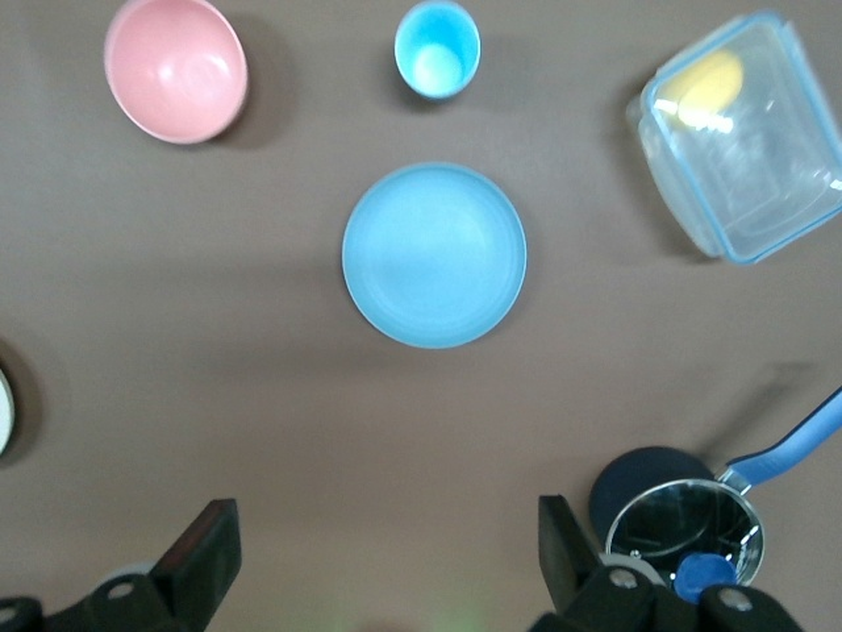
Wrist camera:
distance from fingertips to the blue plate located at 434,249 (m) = 0.430
